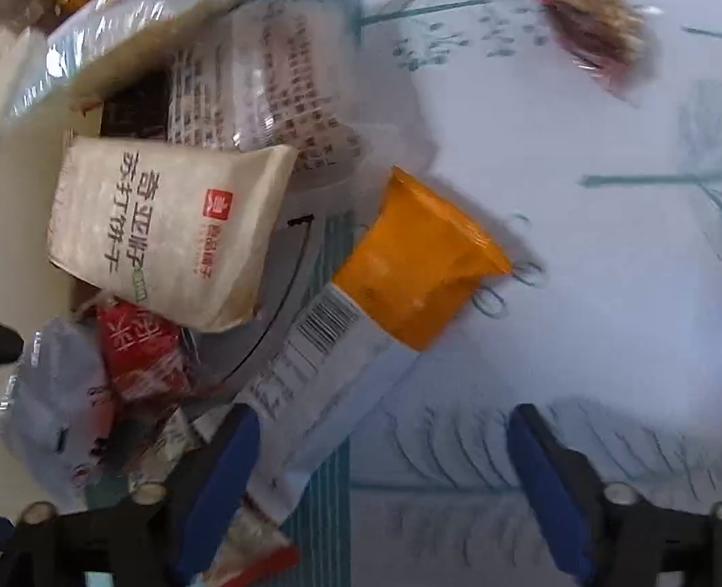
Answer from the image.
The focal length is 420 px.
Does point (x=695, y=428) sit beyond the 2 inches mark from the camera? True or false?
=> True.
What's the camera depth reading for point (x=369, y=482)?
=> 5.7 inches.
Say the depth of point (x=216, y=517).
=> 3.1 inches.
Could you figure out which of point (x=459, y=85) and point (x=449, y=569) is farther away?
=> Point (x=459, y=85).
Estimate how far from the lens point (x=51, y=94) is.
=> 5.3 inches.
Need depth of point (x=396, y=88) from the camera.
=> 6.5 inches.
